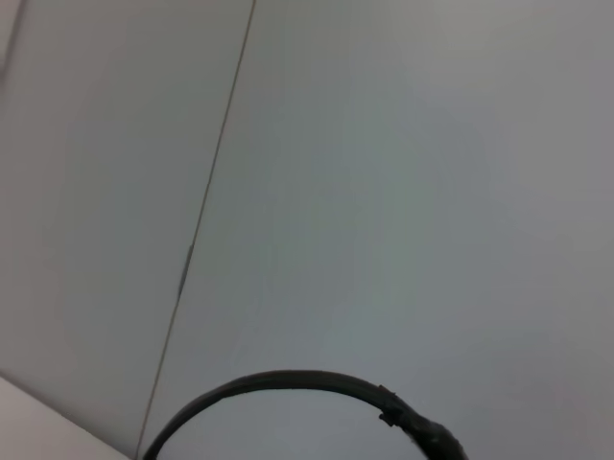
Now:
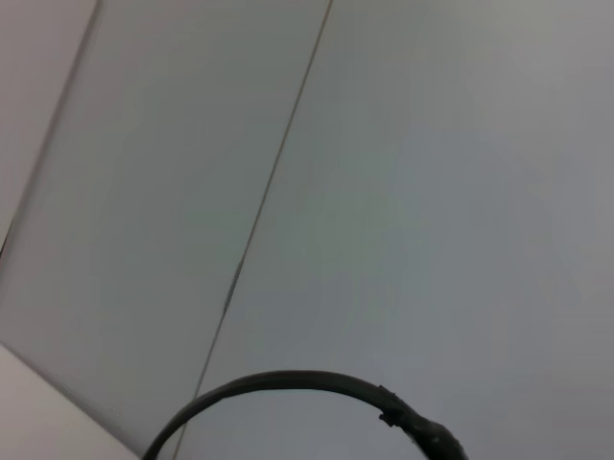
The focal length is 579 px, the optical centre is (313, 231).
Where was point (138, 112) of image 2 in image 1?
[76, 103]
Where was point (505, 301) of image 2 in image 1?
[443, 260]
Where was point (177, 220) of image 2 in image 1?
[124, 209]
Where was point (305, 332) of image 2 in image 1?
[259, 307]
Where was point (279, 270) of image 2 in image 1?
[230, 250]
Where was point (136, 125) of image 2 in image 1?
[75, 116]
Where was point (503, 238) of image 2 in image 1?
[438, 201]
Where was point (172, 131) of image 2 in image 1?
[112, 121]
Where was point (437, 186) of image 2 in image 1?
[375, 157]
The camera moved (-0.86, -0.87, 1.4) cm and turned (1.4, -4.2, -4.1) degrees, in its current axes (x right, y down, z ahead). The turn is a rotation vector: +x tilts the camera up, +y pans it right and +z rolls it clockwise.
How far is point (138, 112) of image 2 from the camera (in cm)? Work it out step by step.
Match in image 1: (76, 103)
Lens distortion: small
Without the rotation = (76, 103) rotated by (-1.4, 4.2, 4.1) degrees = (134, 106)
Shift in y = 106 - 112 = -6 px, too small to triangulate
Depth ≈ 66.4 cm
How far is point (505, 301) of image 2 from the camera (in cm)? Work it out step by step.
Match in image 1: (443, 260)
Lens distortion: small
Without the rotation = (443, 260) rotated by (-1.4, 4.2, 4.1) degrees = (486, 286)
Shift in x = 486 - 505 = -19 px
Pixels from centre = 486 - 313 = 173 px
Depth = (focal length * move right - pixels from centre * move ahead) / shift = (579 * (-0.86) - 173 * 1.4) / (-19) = (-497.94 - 242.2) / (-19) = -740.14 / (-19) = 39.0 cm
